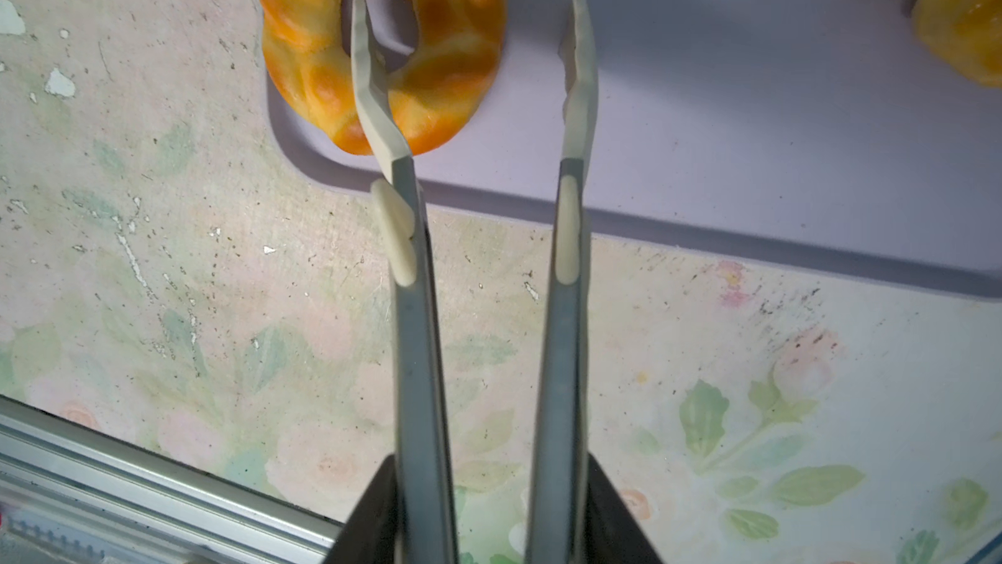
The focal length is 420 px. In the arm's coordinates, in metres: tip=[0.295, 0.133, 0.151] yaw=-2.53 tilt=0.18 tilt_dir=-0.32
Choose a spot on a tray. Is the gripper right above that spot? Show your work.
Tray: at (793, 141)
Spot straight below the gripper: (505, 247)
Error right in the image ≈ 0.130 m
Error up in the image ≈ 0.057 m
Image right, in the arm's axes = (cos(yaw), sin(yaw)) = (cos(-2.53), sin(-2.53)) = (-0.819, -0.574)
Image up, in the arm's axes = (-sin(yaw), cos(yaw)) = (0.574, -0.819)
Move = error right * image right + error up * image up = 0.130 * (-0.819, -0.574) + 0.057 * (0.574, -0.819) = (-0.074, -0.121) m
Target = tip + move = (0.295, 0.133) + (-0.074, -0.121) = (0.221, 0.012) m
Length of the move = sqrt((-0.074)^2 + (-0.121)^2) = 0.142 m
Lined up (within 0.02 m)? 0.142 >= 0.02, so no
